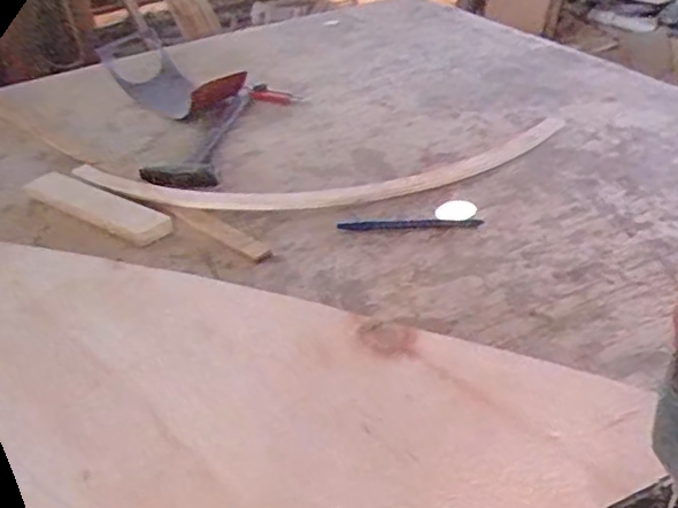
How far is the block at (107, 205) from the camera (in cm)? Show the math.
Edge pixels: (29, 182), (166, 235)
True size ≈ 17.2 cm
Apparent size = √((166 − 29)² + (235 − 182)²) = 147 px
Focal length ≈ 690 px
Distance from the camera = focal length × true size ÷ apparent size = 690 × 17.2 ÷ 147 = 80.7 cm
